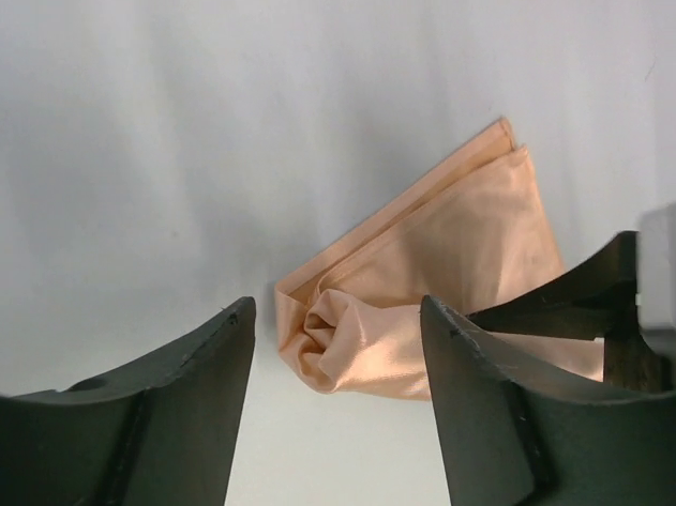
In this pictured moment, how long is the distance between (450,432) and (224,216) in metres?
0.115

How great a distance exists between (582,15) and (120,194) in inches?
12.55

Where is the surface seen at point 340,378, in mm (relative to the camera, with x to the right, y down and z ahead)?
(1, 52, 171)

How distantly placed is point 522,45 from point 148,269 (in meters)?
0.248

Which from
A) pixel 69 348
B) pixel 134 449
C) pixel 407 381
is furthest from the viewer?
pixel 407 381

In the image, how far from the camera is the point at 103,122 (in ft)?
0.478

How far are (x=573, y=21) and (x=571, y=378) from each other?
0.299 meters

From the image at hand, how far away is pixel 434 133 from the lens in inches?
8.78

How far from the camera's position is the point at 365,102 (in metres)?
0.200

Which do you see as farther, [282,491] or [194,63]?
[282,491]

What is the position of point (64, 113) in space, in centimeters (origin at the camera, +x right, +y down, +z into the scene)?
(-9.1, -4.7, 14.0)

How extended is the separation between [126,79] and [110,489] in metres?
0.137

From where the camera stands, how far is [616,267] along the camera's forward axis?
16.2cm

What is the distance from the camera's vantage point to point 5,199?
0.133m

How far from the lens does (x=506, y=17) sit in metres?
0.246

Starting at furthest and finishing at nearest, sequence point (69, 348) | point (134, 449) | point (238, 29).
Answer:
point (238, 29), point (69, 348), point (134, 449)

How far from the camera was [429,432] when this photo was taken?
0.233m

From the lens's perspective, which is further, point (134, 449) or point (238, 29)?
point (238, 29)

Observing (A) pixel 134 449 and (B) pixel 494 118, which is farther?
(B) pixel 494 118

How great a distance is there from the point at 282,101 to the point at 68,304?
0.113m

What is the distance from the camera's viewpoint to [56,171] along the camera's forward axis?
139 millimetres

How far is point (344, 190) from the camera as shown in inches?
7.74

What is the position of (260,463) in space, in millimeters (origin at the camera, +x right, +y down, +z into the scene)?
(-34, 92, 182)
